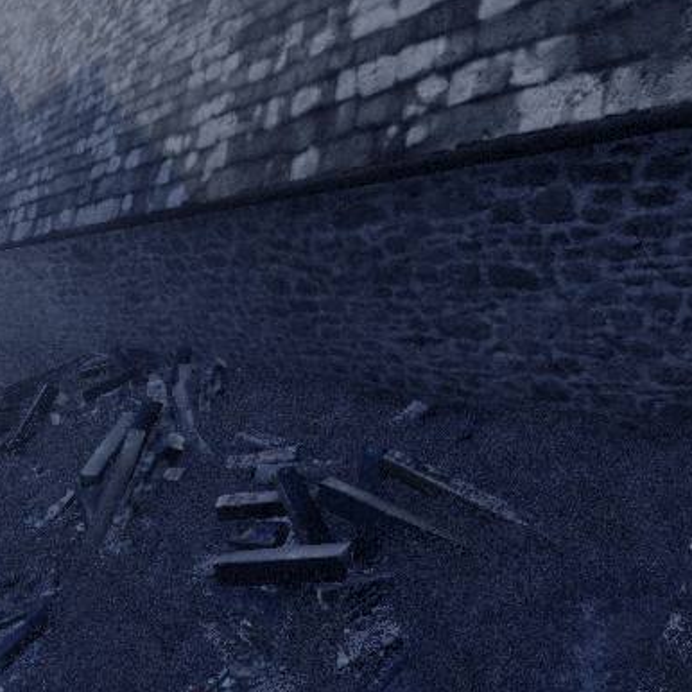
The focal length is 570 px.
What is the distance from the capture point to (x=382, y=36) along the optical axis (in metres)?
4.73

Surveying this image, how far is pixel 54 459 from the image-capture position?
800 centimetres

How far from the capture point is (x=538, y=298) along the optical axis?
4.63m

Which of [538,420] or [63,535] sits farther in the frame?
[63,535]

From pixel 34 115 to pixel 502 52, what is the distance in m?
9.32

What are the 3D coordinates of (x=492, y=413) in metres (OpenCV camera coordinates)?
(1.38, 0.64, 5.45)

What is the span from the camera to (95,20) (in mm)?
9002

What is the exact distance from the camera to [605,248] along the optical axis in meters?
4.06

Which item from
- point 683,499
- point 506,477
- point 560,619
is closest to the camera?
point 560,619

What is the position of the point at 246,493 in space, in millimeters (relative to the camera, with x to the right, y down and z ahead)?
(-976, 1448, 5552)

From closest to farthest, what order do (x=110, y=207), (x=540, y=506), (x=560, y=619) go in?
(x=560, y=619) < (x=540, y=506) < (x=110, y=207)

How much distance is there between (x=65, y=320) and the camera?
11204 millimetres

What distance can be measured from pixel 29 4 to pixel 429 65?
36.6 ft

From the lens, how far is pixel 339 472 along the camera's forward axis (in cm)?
556

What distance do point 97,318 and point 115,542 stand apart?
213 inches

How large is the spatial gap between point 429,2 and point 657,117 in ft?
7.00

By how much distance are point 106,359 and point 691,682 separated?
9655 millimetres

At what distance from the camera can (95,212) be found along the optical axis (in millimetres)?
7729

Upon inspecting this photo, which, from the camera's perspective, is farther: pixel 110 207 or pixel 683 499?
pixel 110 207

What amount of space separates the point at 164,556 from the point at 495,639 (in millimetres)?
3357

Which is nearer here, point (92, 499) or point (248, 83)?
point (248, 83)

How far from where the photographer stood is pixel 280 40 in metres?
5.66

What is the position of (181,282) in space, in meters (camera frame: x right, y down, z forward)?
(-2.22, -0.85, 7.71)
